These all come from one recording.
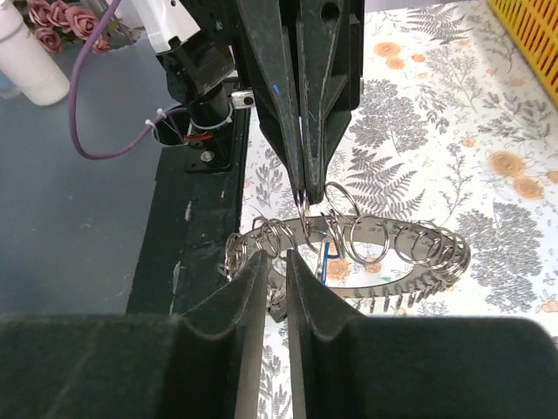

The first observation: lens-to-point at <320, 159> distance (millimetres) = 146
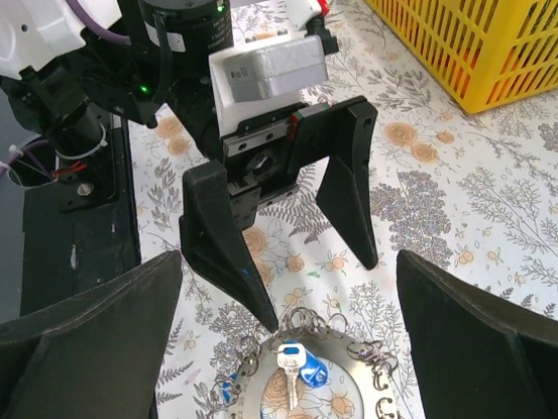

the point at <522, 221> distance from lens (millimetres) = 411
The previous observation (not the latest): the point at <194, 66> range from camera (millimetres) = 403
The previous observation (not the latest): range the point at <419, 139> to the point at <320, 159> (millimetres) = 367
